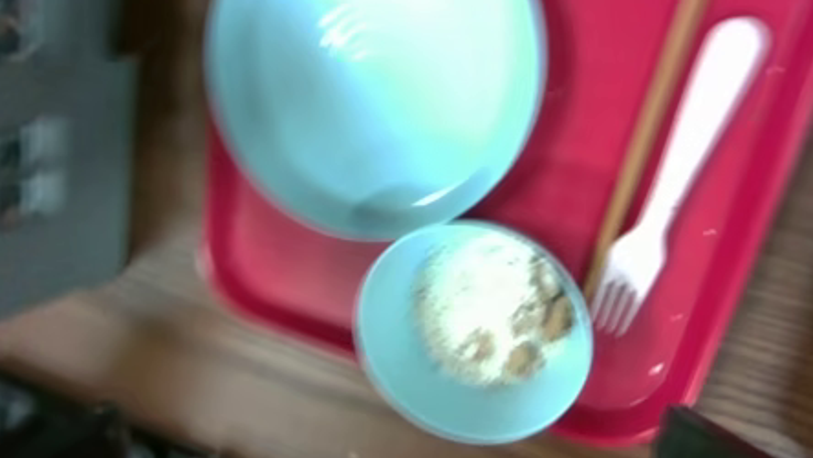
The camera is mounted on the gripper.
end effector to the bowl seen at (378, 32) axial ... 0.259 m
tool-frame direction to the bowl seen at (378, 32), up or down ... up
